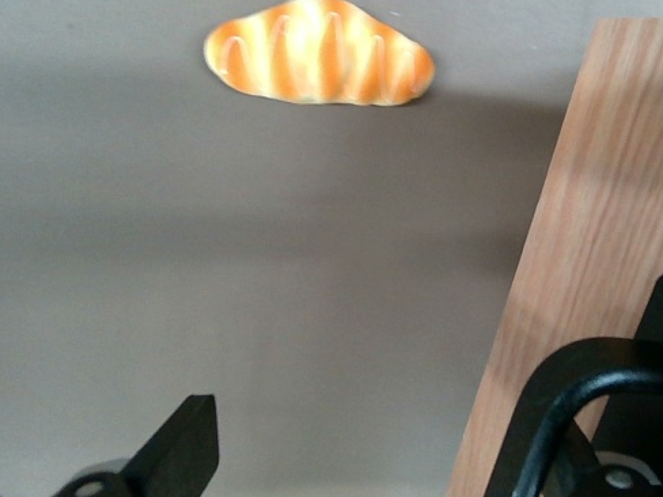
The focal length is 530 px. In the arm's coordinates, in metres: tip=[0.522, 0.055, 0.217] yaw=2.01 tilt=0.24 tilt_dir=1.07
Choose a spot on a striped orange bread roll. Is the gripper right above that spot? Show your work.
Striped orange bread roll: at (319, 52)
Where the gripper would land: (343, 175)
Offset right in the image ≈ -0.010 m
Offset up in the image ≈ 0.084 m
Image right, in the arm's axes = (cos(yaw), sin(yaw)) = (cos(2.01), sin(2.01)) = (-0.425, 0.905)
Image up, in the arm's axes = (-sin(yaw), cos(yaw)) = (-0.905, -0.425)
Move = offset right × image right + offset up × image up = -0.010 × (-0.425, 0.905) + 0.084 × (-0.905, -0.425) = (-0.072, -0.045) m
Target = tip + move = (0.522, 0.055) + (-0.072, -0.045) = (0.450, 0.010) m
Distance to move = √((-0.072)² + (-0.045)²) = 0.085 m
Lined up (within 0.02 m)? 0.085 ≥ 0.02, so no
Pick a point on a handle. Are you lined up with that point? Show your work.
Handle: at (587, 395)
Where the gripper would land: (343, 175)
Offset right in the image ≈ 0.048 m
Offset up in the image ≈ 0.022 m, ignoring height (the point only appears below the landing spot because of the viewpoint)
Image right, in the arm's axes = (cos(yaw), sin(yaw)) = (cos(2.01), sin(2.01)) = (-0.425, 0.905)
Image up, in the arm's axes = (-sin(yaw), cos(yaw)) = (-0.905, -0.425)
Move = offset right × image right + offset up × image up = 0.048 × (-0.425, 0.905) + 0.022 × (-0.905, -0.425) = (-0.040, 0.034) m
Target = tip + move = (0.522, 0.055) + (-0.040, 0.034) = (0.482, 0.089) m
Distance to move = √((-0.040)² + 0.034²) = 0.052 m
Lined up (within 0.02 m)? 0.052 ≥ 0.02, so no
